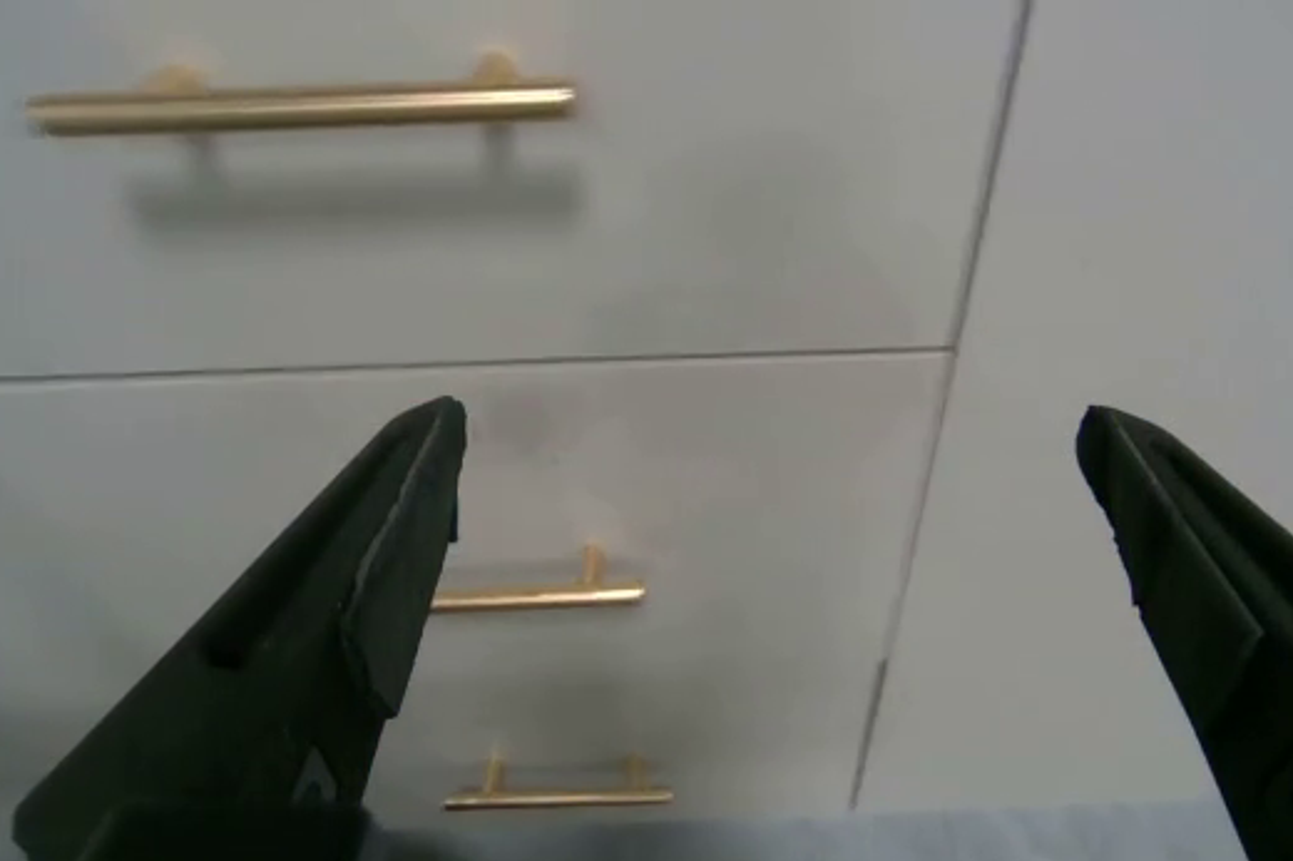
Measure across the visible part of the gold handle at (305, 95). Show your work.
True span ≈ 14.2 cm
Edge pixels: (28, 107), (572, 85)
Span in pixels = √((572 − 28)² + (107 − 85)²) = 544 px
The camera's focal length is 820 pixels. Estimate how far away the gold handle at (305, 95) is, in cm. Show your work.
Depth = focal length × true span ÷ span in pixels = 820 × 14.2 ÷ 544 = 21.4 cm
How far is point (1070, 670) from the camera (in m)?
0.533
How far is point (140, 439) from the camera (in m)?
0.322
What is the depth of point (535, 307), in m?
0.296
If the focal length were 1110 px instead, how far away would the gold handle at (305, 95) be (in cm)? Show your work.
Depth = focal length × true span ÷ span in pixels = 1110 × 14.2 ÷ 544 = 29.0 cm
